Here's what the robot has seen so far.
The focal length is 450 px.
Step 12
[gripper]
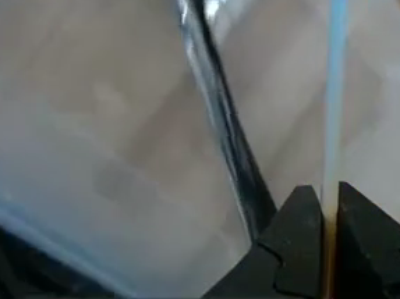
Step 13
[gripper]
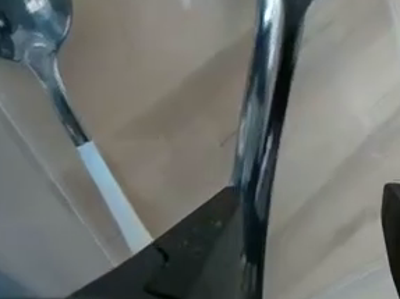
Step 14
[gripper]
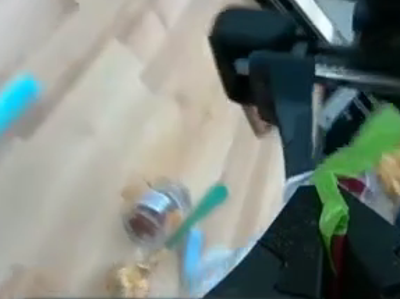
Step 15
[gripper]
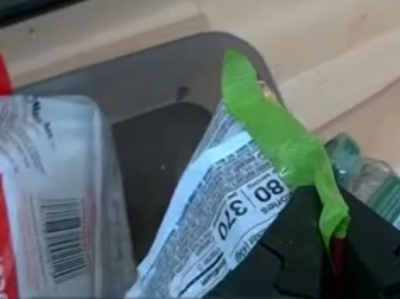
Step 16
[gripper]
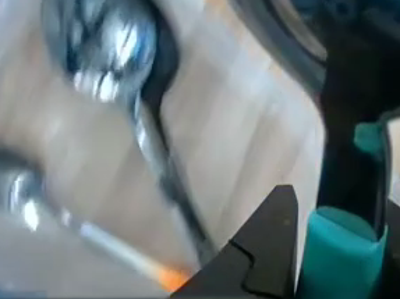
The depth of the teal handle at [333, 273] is 7.2 cm.
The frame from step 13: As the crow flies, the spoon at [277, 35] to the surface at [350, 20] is 3.0 cm.
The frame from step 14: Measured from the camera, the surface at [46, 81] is 40.5 cm away.
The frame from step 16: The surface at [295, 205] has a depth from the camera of 9.1 cm.
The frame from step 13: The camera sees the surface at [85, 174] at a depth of 14.1 cm.
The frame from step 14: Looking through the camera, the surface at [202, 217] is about 46.9 cm away.
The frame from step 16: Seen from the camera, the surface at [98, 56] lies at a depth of 18.8 cm.
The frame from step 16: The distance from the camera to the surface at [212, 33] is 22.6 cm.
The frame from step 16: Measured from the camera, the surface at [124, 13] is 18.0 cm away.
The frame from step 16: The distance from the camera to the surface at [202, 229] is 25.8 cm.
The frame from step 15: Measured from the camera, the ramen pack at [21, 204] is 16.3 cm away.
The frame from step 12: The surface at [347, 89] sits 22.3 cm from the camera.
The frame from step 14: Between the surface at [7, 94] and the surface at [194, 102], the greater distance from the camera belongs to the surface at [194, 102].
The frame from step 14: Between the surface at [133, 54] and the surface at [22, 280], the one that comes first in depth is the surface at [22, 280].
